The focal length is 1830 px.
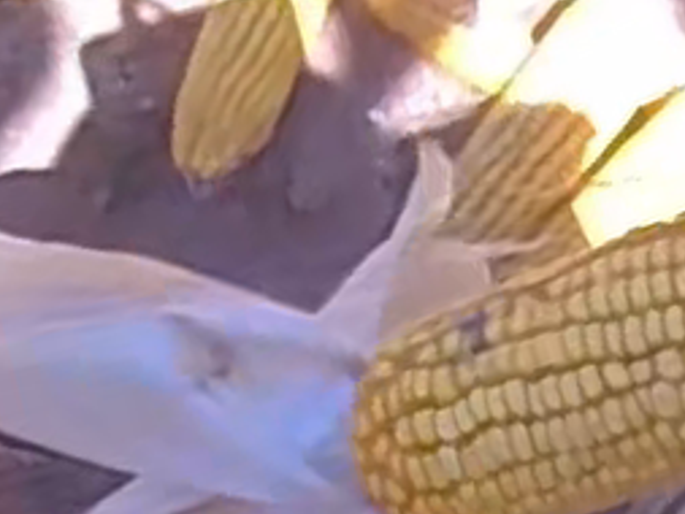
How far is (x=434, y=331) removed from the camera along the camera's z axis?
1.299 feet

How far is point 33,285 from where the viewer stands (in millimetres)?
441

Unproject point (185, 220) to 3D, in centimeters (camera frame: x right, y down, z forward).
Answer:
(-7.4, -1.8, 87.3)

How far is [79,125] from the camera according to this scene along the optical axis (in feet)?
2.95

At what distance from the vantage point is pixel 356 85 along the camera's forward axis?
0.89 meters

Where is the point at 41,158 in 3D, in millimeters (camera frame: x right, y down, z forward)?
(-145, -48, 892)

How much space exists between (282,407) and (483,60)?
0.49 metres

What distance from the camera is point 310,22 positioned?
2.926 feet

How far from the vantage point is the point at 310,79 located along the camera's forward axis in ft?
2.93

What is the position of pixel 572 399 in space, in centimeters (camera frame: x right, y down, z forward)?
(4.7, 2.9, 36.9)

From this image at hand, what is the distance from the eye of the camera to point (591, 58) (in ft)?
2.90

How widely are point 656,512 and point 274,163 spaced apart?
25.3 cm

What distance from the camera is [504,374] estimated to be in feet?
1.24

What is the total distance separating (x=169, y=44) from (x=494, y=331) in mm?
552

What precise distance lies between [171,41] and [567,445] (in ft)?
1.87

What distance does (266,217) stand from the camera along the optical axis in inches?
34.75

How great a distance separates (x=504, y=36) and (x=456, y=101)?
1.56 inches
